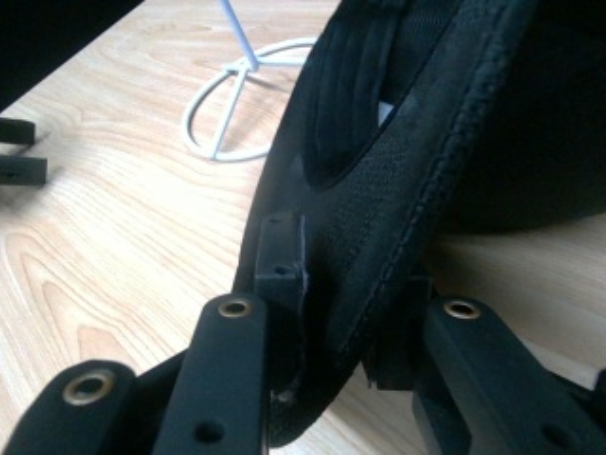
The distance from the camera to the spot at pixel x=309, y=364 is 8 cm.
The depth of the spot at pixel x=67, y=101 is 45 cm.
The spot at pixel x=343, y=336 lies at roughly 8 cm from the camera.
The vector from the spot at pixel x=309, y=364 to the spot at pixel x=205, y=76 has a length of 34 cm.
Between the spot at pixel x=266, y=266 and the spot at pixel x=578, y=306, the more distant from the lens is the spot at pixel x=578, y=306.
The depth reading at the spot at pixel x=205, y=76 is 37 cm.
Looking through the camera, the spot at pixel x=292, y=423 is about 9 cm away.
